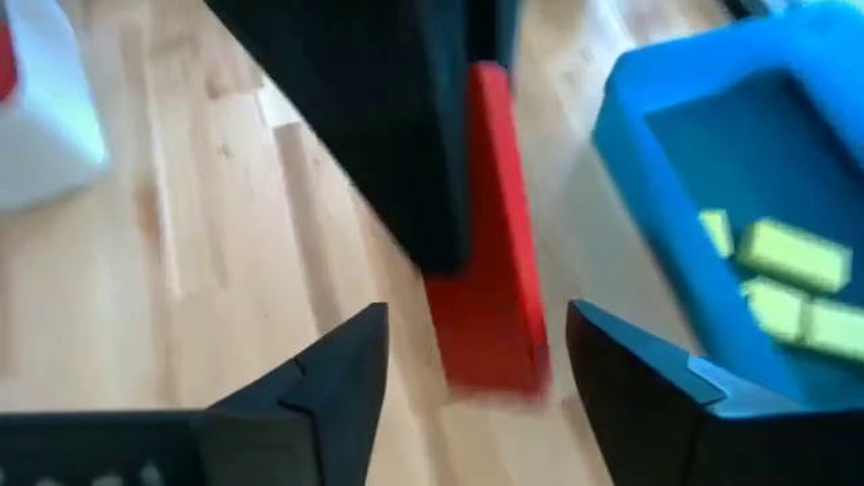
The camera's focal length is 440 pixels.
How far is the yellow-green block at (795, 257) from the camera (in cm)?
30.5
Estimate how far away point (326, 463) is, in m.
0.064
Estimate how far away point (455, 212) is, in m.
0.086
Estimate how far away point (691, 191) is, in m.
0.324
